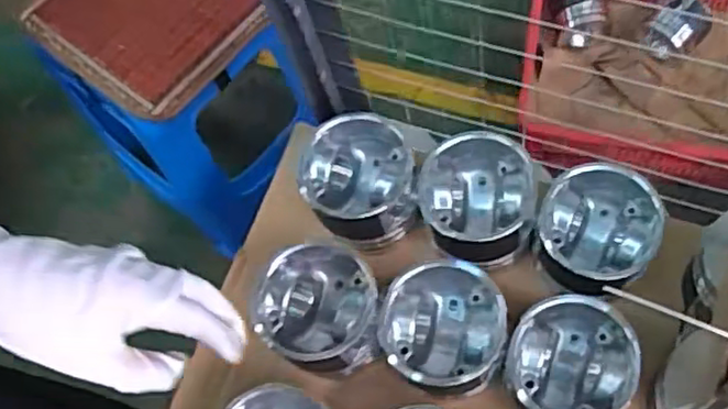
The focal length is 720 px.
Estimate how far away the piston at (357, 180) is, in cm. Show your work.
Edges: (360, 113), (360, 246)
Real size ≈ 13.3 cm
Size in the image = 246 - 113 = 133 px
Depth = focal length · real size / size in the image = 720 · 13.3 / 133 = 72.0 cm
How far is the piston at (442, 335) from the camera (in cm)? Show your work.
Edges: (442, 260), (442, 393)
Real size ≈ 12.4 cm
Size in the image = 393 - 260 = 133 px
Depth = focal length · real size / size in the image = 720 · 12.4 / 133 = 67.1 cm
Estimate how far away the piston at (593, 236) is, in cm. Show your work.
Edges: (534, 230), (664, 230)
Real size ≈ 12.1 cm
Size in the image = 664 - 534 = 130 px
Depth = focal length · real size / size in the image = 720 · 12.1 / 130 = 67.0 cm
